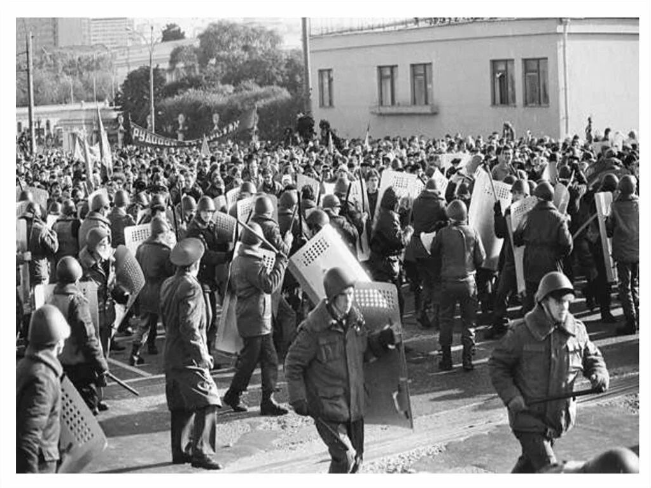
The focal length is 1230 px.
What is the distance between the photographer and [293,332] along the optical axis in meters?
12.3

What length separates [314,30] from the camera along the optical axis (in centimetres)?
2578

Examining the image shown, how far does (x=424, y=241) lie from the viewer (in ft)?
45.5

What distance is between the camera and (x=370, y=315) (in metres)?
8.77

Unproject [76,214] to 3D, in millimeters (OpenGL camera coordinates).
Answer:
(-2935, 353, -14507)

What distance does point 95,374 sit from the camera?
9.87 metres

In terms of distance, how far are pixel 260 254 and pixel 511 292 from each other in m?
4.05

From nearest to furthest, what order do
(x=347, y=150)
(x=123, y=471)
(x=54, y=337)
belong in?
1. (x=54, y=337)
2. (x=123, y=471)
3. (x=347, y=150)

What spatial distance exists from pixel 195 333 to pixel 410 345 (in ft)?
15.1

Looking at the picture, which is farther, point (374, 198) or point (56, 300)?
point (374, 198)

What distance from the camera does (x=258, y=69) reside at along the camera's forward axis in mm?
38968

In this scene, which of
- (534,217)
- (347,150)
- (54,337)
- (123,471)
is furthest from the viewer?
(347,150)

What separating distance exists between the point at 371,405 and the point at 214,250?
15.7 feet

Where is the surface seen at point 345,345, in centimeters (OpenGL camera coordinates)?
(14, -67, -820)

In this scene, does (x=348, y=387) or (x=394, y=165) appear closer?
(x=348, y=387)

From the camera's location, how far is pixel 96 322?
412 inches

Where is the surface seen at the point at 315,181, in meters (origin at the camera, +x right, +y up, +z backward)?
(-0.14, 0.88, -17.22)

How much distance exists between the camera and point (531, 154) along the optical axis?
19860mm

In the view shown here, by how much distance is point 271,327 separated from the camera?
1091cm

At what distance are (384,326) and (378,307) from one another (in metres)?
0.15

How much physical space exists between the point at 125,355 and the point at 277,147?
51.5ft

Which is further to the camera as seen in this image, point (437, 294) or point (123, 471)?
point (437, 294)

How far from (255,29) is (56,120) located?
411 centimetres
